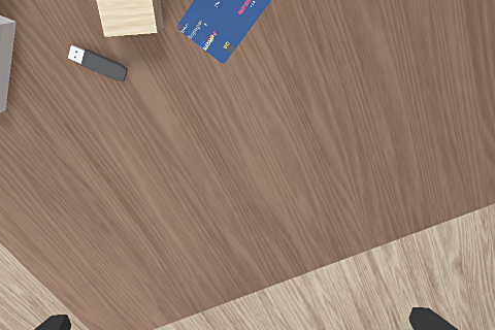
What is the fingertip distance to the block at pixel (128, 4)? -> About 25.0 cm from the block at pixel (128, 4).
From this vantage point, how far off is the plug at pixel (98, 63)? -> Roughly 32.1 cm from the viewpoint.
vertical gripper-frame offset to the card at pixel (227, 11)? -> You need 5.4 cm up.
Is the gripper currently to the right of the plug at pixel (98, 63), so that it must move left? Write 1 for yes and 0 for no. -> 1
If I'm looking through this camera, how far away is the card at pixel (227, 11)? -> Maybe 31.0 cm.
